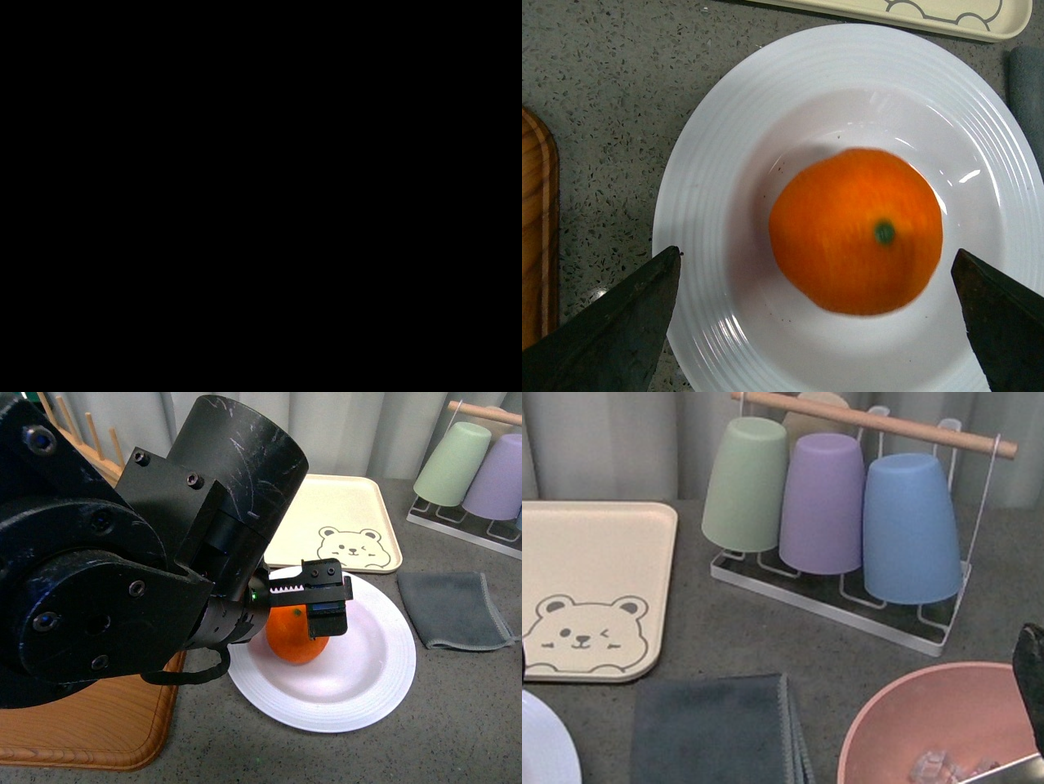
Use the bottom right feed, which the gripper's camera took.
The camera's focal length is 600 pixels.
1. How far in front of the end effector tip, along its axis, is the cup rack at column 869, row 419, in inches? Number only.
16.0
2. Could you work out how far sideways the hand needs to shift to line up with the cup rack at column 869, row 419, in inches? Number only. Count right as positive.
+5.1
